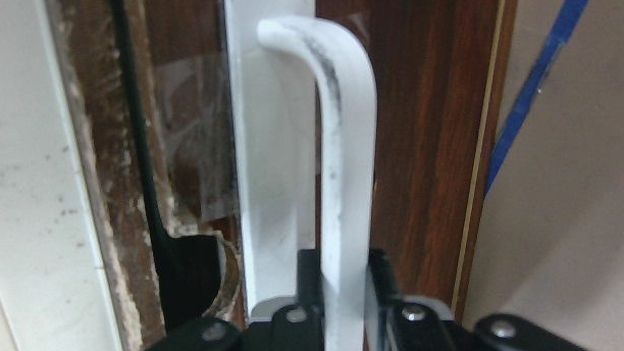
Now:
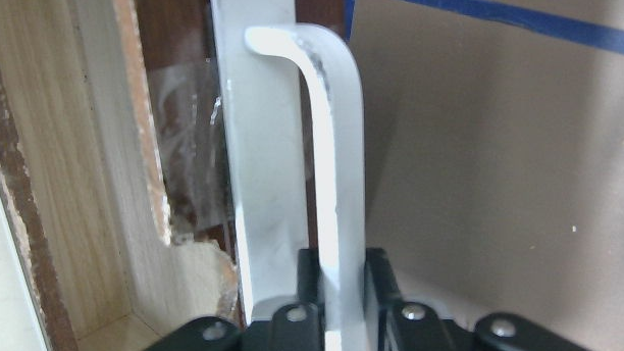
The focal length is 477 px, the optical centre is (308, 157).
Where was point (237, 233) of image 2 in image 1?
moved
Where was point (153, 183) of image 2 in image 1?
moved
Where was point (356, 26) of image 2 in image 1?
[585, 24]
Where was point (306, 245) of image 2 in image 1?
moved
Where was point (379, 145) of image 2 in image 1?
[579, 189]
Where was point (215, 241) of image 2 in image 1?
moved
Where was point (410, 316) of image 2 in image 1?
on the gripper
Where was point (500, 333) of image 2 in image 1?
on the gripper
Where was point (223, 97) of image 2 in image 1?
moved
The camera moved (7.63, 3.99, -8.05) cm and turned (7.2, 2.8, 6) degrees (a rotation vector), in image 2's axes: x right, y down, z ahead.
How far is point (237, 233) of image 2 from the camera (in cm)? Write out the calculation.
In image 1: it moved, so can't triangulate
Depth by eye ≈ 15.3 cm
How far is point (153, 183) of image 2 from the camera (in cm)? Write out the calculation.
In image 1: it moved, so can't triangulate
Depth by eye ≈ 13.9 cm
